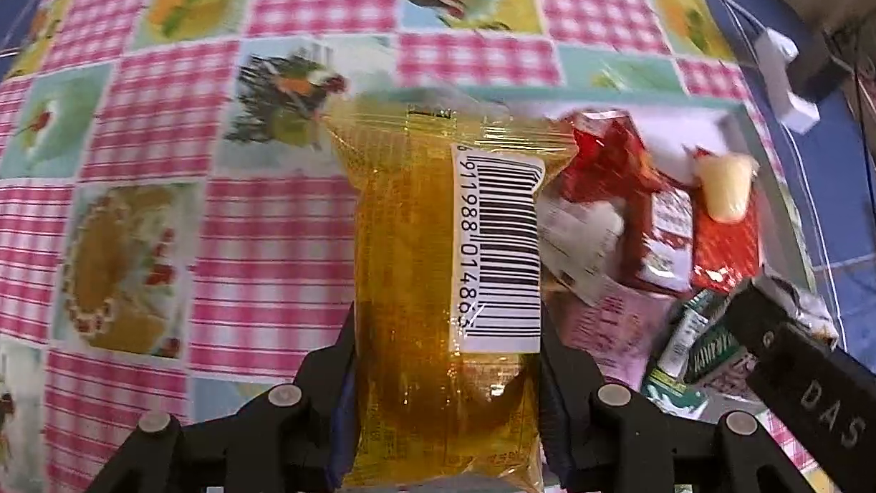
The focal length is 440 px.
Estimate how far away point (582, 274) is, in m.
0.218
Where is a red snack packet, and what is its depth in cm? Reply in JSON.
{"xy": [610, 165], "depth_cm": 20.9}
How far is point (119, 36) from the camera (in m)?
0.303
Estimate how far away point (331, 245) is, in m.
0.249
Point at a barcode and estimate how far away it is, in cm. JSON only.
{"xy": [495, 214], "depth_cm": 9.6}
